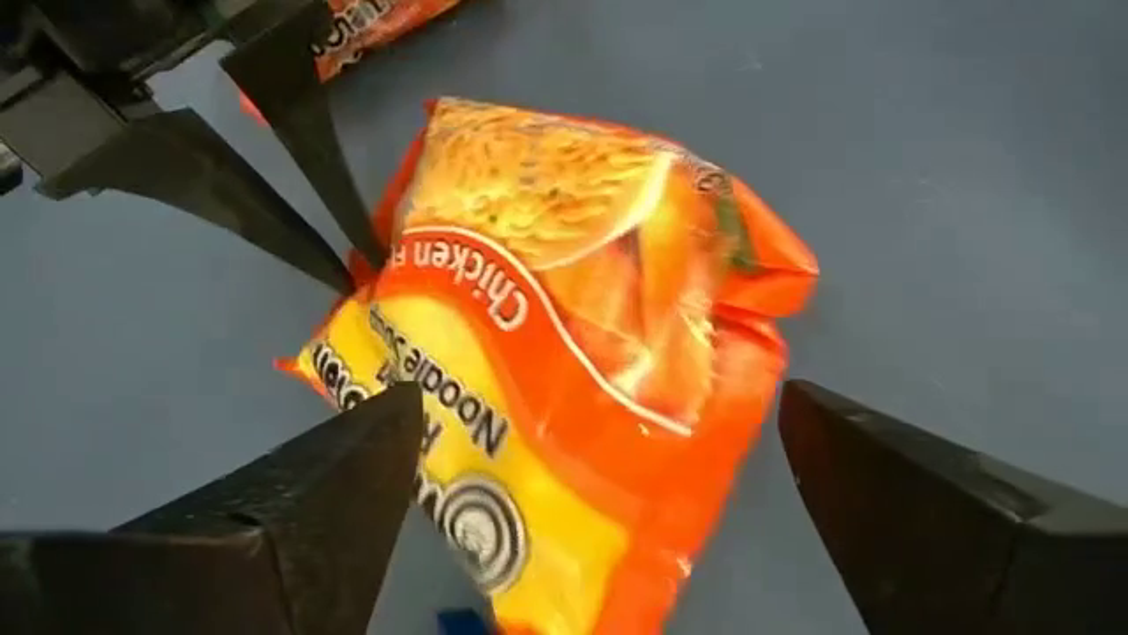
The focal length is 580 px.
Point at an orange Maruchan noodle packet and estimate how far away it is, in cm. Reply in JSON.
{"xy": [593, 274], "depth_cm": 11.7}
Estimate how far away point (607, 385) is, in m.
0.11
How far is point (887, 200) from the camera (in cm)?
14.8
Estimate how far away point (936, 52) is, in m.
0.15
